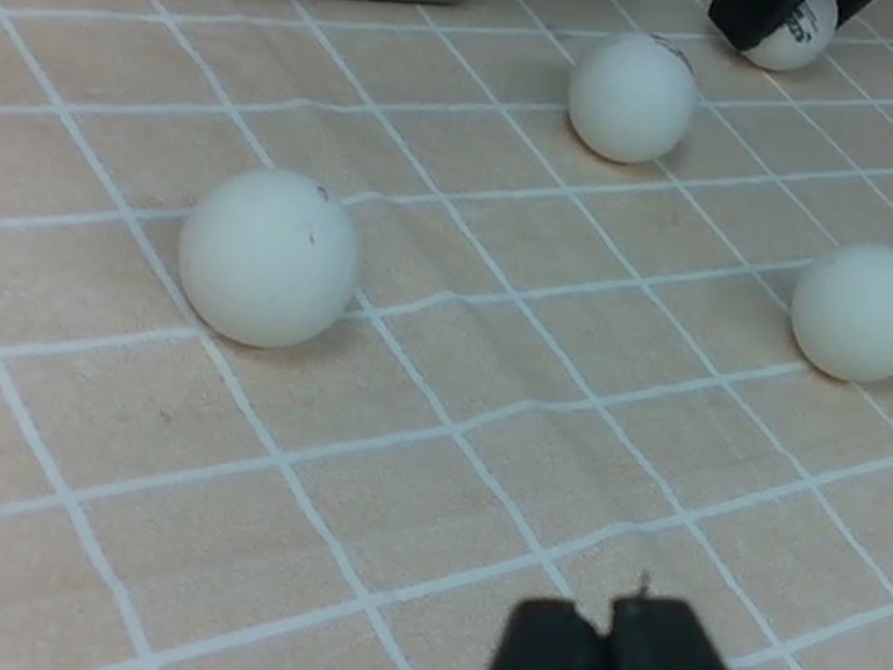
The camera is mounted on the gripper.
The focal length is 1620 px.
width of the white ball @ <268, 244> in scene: 4 centimetres
